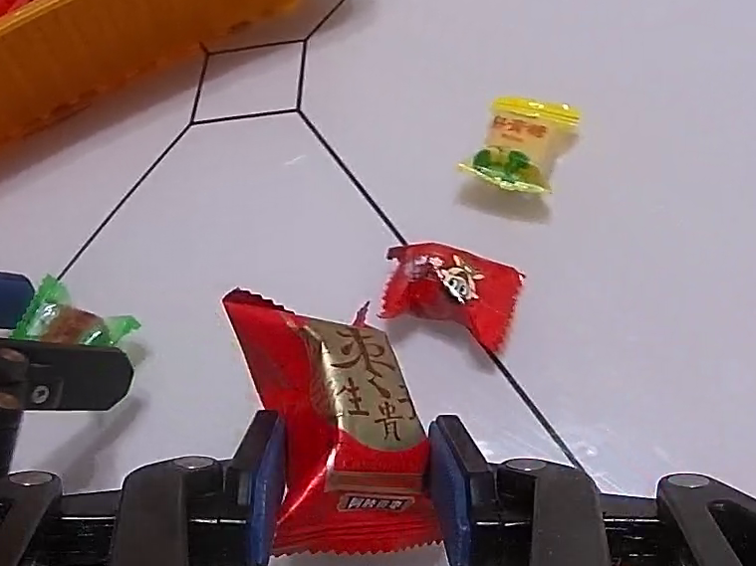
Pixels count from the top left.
Prompt: Does the width of the yellow candy at [517, 148] exceed 0.04 metres?
(A) Yes
(B) No
Response: (B)

Prompt: The yellow candy at [517, 148] won't move. To reach it, does the small red candy at [447, 290] go up or down in the image?
(A) up
(B) down
Response: (A)

Prompt: In which horizontal direction must the yellow candy at [517, 148] be translated to be centred in the frame?
(A) left
(B) right
Response: (A)

